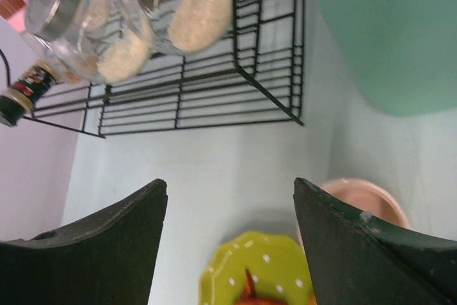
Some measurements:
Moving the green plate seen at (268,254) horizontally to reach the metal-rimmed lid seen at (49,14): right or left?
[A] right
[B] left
[B]
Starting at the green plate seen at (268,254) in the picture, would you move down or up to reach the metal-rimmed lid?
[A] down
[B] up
[B]
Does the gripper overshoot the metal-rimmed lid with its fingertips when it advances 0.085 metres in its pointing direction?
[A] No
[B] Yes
[A]
